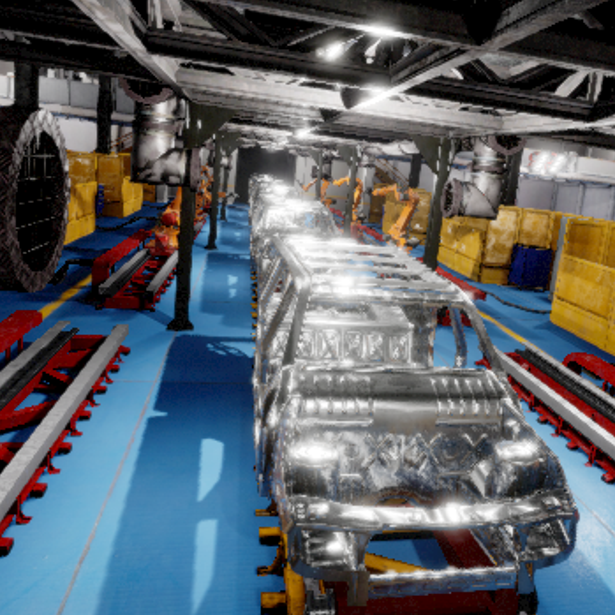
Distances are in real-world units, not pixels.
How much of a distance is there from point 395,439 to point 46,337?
489 centimetres

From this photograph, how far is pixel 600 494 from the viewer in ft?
16.7

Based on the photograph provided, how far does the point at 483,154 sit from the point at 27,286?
23.3 ft

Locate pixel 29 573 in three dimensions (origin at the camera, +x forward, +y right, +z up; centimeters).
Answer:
(392, -169, -163)

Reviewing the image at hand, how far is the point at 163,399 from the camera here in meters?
6.55

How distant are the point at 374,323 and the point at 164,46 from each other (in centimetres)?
347

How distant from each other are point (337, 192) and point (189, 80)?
28.4 m

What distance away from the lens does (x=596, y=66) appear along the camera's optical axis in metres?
2.79

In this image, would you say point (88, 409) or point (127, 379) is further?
point (127, 379)

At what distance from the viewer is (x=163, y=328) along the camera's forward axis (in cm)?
905

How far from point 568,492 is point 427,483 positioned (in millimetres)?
961

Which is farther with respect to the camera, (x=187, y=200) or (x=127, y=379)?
(x=187, y=200)

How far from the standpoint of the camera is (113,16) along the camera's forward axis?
3305 millimetres

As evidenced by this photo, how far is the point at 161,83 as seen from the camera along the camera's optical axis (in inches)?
249

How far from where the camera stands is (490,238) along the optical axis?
15297mm

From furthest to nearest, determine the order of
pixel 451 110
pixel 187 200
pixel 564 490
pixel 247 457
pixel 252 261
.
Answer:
1. pixel 252 261
2. pixel 187 200
3. pixel 451 110
4. pixel 247 457
5. pixel 564 490

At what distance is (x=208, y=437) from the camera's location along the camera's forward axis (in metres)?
5.75

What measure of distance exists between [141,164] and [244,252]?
9448 mm

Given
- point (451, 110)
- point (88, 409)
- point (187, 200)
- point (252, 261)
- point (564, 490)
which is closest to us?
point (564, 490)

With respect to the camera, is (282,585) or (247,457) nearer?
(282,585)

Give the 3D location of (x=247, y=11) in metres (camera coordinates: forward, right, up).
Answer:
(5.81, -0.60, 3.10)

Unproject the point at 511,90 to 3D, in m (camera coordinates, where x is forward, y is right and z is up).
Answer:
(4.73, 1.83, 1.95)

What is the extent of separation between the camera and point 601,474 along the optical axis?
543 cm
